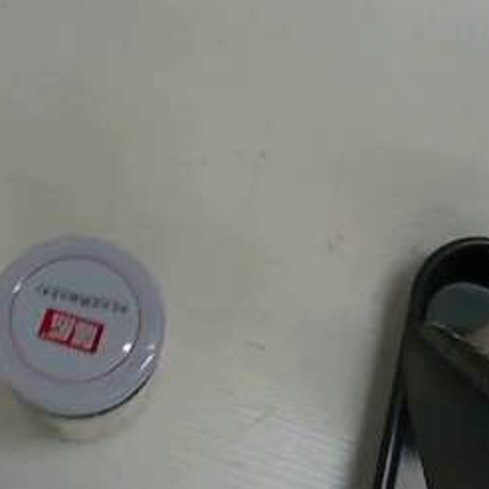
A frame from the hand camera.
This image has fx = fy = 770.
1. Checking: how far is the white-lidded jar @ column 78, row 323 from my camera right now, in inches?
10.4 in.
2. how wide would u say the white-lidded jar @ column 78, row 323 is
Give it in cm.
6.3 cm.
